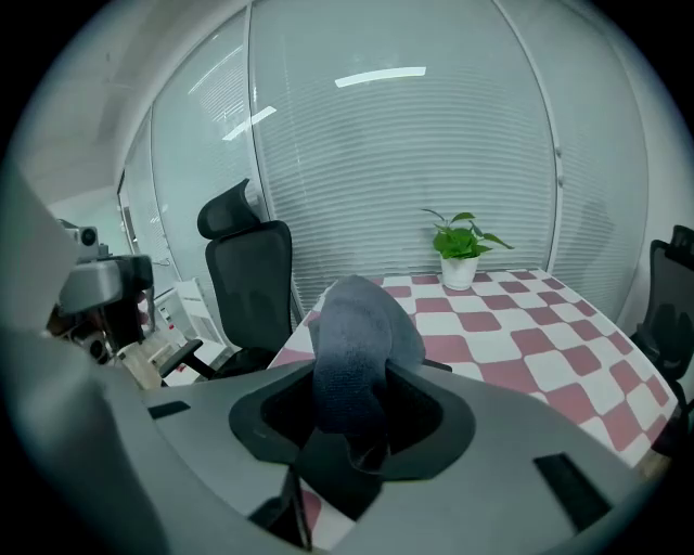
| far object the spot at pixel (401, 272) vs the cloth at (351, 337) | the spot at pixel (401, 272) |
